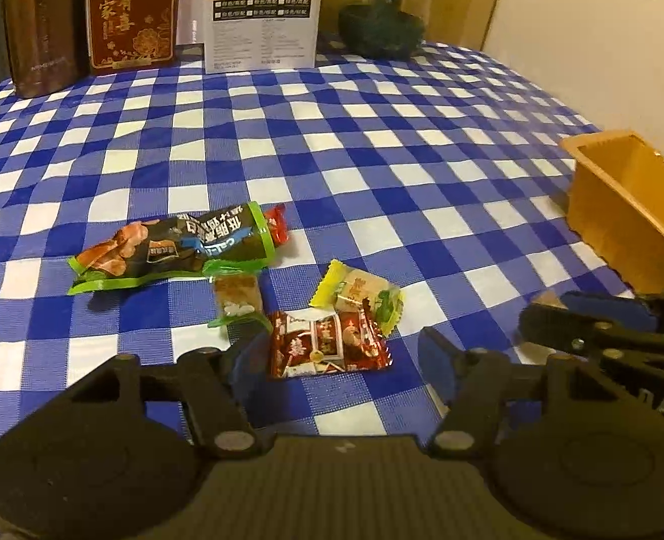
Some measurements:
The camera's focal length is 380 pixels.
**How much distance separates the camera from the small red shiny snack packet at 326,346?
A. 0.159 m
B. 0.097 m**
A. 0.159 m

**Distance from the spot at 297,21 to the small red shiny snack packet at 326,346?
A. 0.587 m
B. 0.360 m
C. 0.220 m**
B. 0.360 m

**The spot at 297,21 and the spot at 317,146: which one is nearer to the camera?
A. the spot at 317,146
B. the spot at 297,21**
A. the spot at 317,146

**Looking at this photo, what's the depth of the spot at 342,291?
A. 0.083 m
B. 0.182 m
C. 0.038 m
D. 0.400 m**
B. 0.182 m

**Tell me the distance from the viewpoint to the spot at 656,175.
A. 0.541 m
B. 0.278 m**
B. 0.278 m

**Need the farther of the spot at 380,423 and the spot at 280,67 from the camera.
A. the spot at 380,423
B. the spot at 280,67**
B. the spot at 280,67

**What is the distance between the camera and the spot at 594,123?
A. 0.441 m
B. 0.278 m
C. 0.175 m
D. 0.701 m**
A. 0.441 m

